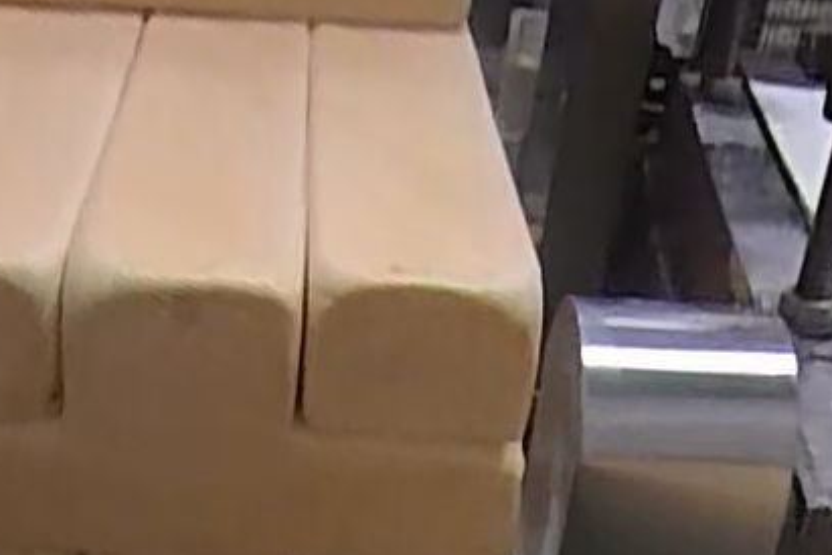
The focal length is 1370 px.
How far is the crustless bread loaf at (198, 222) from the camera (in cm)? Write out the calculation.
Endpoints: (194, 19), (171, 428)
Real size ≈ 16.3 cm
Size in pixels = √((194 − 171)² + (428 − 19)²) = 410 px
Depth = focal length × real size / size in pixels = 1370 × 16.3 / 410 = 54.5 cm
